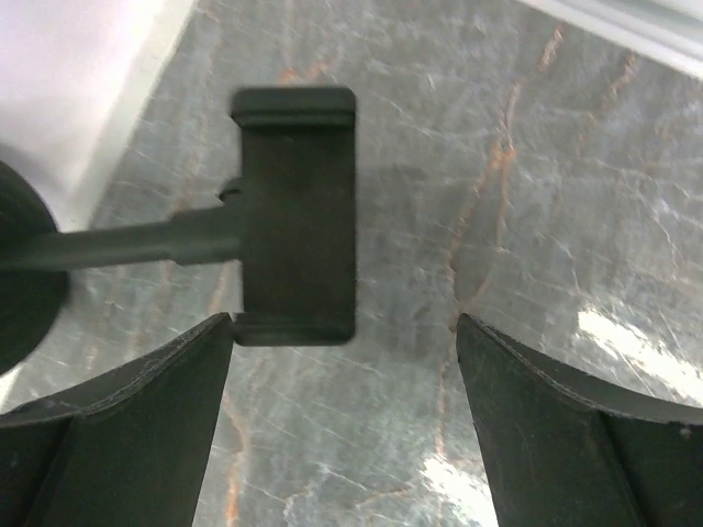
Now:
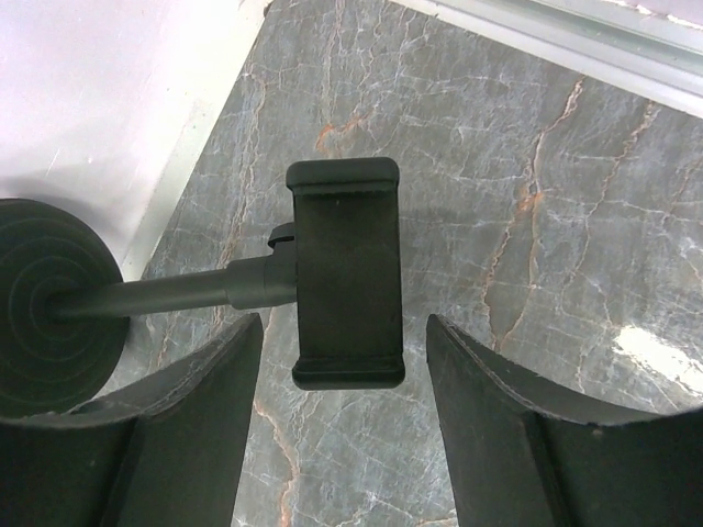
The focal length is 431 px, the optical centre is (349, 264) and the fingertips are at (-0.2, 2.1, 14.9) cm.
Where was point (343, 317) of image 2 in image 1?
[292, 270]
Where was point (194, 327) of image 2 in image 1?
[140, 289]
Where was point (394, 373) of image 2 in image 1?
[344, 330]
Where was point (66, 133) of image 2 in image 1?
out of view
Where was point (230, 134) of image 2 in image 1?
[181, 78]
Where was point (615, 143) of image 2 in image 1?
[593, 97]
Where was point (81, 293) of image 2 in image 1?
[9, 245]
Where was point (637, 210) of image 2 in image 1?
[612, 170]
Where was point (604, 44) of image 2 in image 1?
out of view
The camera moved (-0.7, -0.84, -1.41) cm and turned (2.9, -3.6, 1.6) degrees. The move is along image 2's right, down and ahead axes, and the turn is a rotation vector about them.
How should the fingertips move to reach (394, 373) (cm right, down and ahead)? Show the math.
Same point in image 1: (344, 330)
Lens distortion: small
Without the rotation = (344, 330) rotated by (-2.9, 3.6, -1.6) degrees = (373, 352)
Disparity in x = 373 - 394 = -21 px
Pixels from centre = 373 - 349 = 24 px
Depth = (focal length * move right - pixels from centre * move ahead) / disparity = (431 * (-0.7) - 24 * (-1.41)) / (-21) = (-301.7 - (-33.84)) / (-21) = -267.86 / (-21) = 12.8 cm
Right of the camera = (x - centre x) * depth / focal length = (394 - 349) * 12.8 / 431 = 1.3 cm
Down from the camera = (y - centre y) * depth / focal length = (373 - 264) * 12.8 / 431 = 3.2 cm
Offset = (right, down, depth) - fingertips = (1.3, 3.2, 12.8) - (-0.2, 2.1, 14.9) = (1.5, 1.1, -2.1) cm
Between the fingers? yes
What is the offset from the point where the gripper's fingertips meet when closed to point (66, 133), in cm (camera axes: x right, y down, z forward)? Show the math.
Same point in image 1: out of view, so can't triangulate
Estimated depth: about 21.7 cm
Right of the camera: about -14.5 cm
Down from the camera: about -6.7 cm
Offset = (right, down, depth) - fingertips = (-14.5, -6.7, 21.7) - (-0.2, 2.1, 14.9) = (-14.3, -8.8, 6.8) cm
Between the fingers? no
